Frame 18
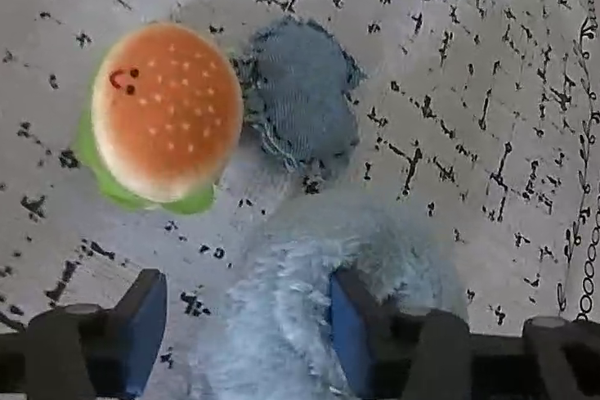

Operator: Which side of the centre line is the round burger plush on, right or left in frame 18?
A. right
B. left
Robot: B. left
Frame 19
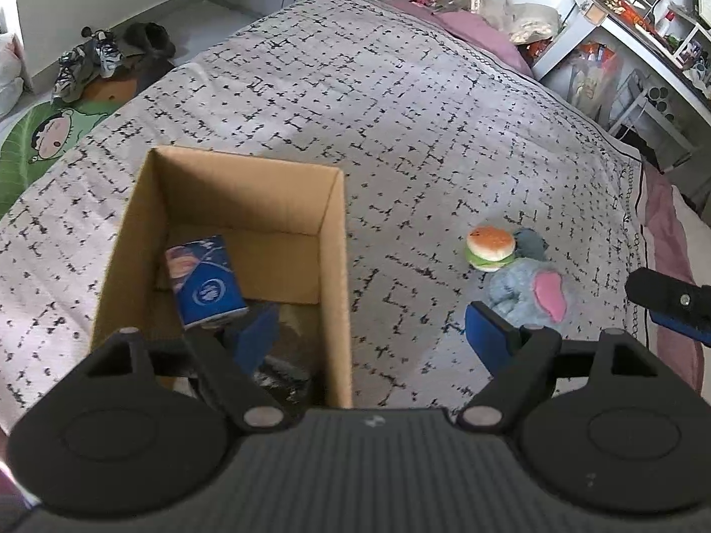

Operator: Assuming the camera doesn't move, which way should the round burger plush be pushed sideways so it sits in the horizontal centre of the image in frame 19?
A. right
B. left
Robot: B. left
